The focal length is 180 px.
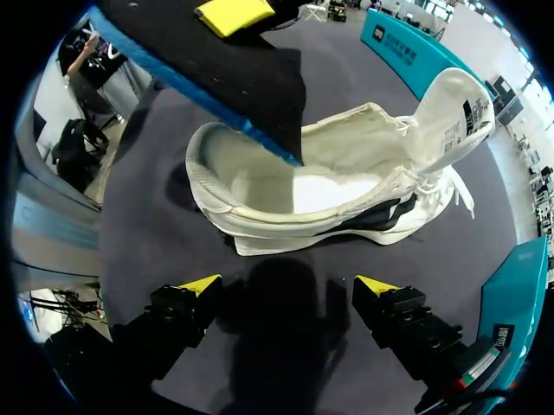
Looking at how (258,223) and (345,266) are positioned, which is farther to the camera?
(345,266)

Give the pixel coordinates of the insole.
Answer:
(217, 70)

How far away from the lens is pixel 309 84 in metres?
0.257

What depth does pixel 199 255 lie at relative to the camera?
0.578ft

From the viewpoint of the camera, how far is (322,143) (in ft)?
0.464

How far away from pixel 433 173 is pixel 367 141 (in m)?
0.064

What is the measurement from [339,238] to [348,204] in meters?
0.098

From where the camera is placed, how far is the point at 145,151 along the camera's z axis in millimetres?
213

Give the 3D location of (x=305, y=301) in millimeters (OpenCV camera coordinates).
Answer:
(16, 89, 167)

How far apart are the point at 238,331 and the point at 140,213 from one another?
19.5 cm

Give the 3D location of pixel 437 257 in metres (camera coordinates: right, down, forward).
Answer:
(0.201, 0.061, 0.181)

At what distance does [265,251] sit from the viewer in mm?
173

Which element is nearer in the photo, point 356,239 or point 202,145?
point 202,145

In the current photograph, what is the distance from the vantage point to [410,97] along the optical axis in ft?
0.897

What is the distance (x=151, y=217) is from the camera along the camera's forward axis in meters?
0.185

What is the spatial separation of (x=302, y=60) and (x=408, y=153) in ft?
1.050

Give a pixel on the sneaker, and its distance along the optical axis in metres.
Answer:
(329, 185), 0.186 metres

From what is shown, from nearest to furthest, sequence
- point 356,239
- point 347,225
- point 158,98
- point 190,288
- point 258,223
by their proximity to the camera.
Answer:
point 190,288 → point 258,223 → point 347,225 → point 356,239 → point 158,98

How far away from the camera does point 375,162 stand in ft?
0.542
